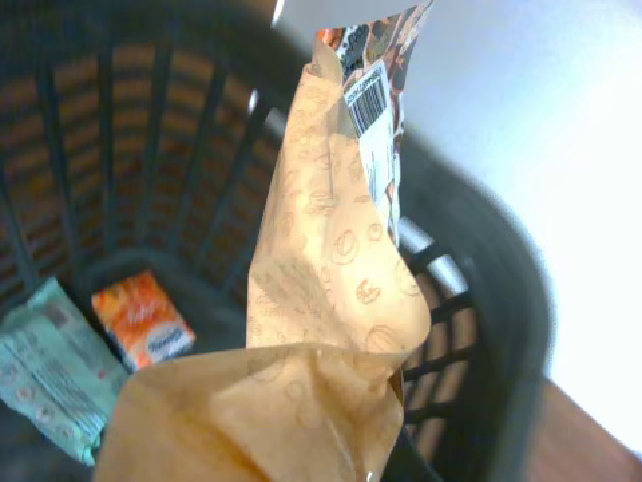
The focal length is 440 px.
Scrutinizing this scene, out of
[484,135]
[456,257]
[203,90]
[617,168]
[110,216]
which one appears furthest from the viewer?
[484,135]

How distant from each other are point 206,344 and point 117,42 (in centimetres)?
24.8

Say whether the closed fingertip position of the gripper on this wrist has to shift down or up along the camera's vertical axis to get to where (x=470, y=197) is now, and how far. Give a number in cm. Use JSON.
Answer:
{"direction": "up", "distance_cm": 5.9}

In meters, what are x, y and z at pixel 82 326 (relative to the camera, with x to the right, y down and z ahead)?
(-0.178, 0.063, 0.328)

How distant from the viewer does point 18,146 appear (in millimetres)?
239

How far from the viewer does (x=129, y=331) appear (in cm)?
34.1

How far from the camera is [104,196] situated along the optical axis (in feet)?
1.06

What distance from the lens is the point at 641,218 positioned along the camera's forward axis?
0.42 m

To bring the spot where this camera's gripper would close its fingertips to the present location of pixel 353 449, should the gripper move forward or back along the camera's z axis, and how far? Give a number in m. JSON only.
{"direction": "back", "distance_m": 0.029}

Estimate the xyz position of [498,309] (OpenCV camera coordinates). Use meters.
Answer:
(0.096, 0.037, 0.232)

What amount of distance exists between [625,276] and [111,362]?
50.9 cm

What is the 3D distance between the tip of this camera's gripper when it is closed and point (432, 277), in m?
0.19

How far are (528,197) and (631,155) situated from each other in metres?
0.10

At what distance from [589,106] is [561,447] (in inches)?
15.98

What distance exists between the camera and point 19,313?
31.7cm

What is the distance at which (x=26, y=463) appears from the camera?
29.9 centimetres

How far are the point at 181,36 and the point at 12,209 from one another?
144 mm

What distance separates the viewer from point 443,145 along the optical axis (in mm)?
502

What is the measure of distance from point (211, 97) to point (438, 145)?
0.997ft

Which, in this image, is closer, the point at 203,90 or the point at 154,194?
the point at 203,90

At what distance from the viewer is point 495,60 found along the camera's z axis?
42.1 cm

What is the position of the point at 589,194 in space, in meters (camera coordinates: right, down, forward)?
(0.277, -0.048, 0.437)

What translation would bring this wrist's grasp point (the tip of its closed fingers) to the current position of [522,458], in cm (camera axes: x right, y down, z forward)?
(8.3, 5.7, 8.3)

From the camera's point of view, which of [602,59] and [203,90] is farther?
[602,59]

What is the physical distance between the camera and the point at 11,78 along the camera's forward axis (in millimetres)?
213

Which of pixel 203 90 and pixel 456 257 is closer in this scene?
pixel 456 257

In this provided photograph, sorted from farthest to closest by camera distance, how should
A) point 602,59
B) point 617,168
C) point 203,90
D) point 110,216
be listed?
point 617,168 > point 602,59 > point 110,216 > point 203,90
